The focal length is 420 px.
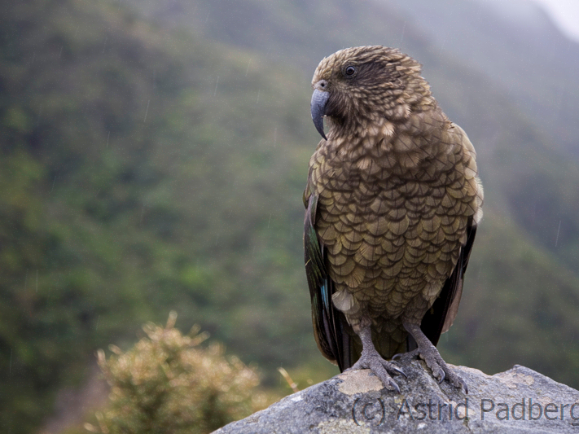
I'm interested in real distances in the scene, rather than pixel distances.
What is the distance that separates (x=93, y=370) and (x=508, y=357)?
13.6m

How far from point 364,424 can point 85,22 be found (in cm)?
2251

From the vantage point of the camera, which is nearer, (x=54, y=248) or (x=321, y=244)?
(x=321, y=244)

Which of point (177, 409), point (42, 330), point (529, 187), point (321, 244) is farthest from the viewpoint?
point (529, 187)

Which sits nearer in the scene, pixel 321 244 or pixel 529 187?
pixel 321 244

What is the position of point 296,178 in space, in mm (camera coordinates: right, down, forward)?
(291, -1544, 17004)

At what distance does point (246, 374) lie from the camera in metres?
8.02

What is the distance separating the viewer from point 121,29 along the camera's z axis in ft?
66.3

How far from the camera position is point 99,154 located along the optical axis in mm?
17503

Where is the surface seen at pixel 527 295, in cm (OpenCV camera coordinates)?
(821, 273, 1484)

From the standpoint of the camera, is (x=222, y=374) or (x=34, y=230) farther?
(x=34, y=230)

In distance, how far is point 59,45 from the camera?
18780 mm

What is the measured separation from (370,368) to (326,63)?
2.18m

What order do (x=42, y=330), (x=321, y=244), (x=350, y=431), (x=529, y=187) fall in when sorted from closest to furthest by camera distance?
(x=350, y=431)
(x=321, y=244)
(x=42, y=330)
(x=529, y=187)

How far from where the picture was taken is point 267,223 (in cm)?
1601

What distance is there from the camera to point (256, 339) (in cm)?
1443

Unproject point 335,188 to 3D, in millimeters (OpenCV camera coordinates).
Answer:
(312, -196, 2901)

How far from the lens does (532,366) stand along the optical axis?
46.5 ft

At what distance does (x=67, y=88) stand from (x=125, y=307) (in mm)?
10354

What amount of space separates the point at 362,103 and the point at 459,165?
30.3 inches

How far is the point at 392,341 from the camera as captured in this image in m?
3.56

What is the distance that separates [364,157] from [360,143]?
0.11m

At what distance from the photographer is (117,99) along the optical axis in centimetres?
1889
